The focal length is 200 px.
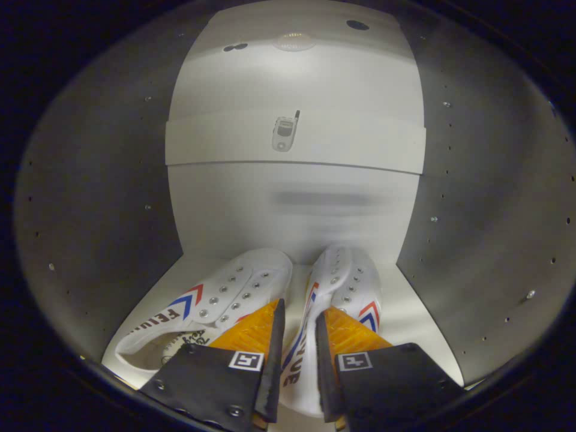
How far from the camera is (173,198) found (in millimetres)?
244

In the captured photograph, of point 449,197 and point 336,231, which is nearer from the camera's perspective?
point 449,197

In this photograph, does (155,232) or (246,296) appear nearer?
(246,296)

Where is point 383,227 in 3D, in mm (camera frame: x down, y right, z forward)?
(17, 124, 234)

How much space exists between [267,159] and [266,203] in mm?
60

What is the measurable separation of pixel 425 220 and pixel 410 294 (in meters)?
0.107

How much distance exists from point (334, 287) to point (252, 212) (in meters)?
0.142

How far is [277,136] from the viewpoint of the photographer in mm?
204

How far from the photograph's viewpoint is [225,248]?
26.7cm

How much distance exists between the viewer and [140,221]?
0.189 metres

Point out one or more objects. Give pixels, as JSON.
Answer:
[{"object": "shoe cabinet", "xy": [98, 198]}]

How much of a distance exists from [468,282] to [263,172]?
0.250 m

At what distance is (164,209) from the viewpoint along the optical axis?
233 mm

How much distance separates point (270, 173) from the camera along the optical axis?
0.221m

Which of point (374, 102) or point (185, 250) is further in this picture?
point (185, 250)

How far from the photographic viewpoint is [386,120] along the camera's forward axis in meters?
0.183

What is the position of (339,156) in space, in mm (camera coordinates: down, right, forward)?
(-77, 57, 206)

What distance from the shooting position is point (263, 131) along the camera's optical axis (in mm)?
202
